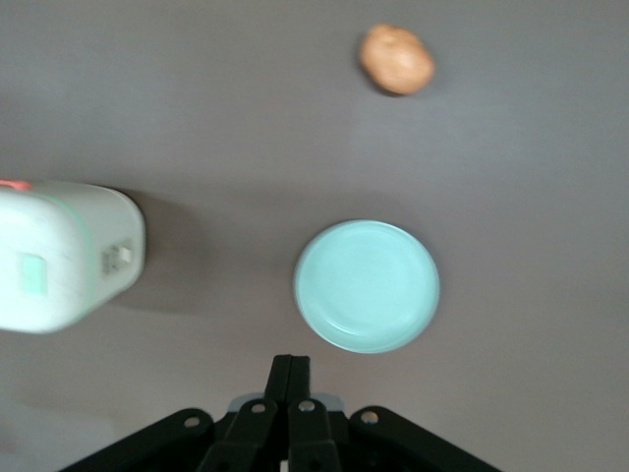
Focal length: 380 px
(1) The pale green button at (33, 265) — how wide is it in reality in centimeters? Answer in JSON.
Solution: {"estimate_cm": 2.6}
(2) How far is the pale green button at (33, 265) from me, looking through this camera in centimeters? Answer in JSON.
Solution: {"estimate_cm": 40.1}
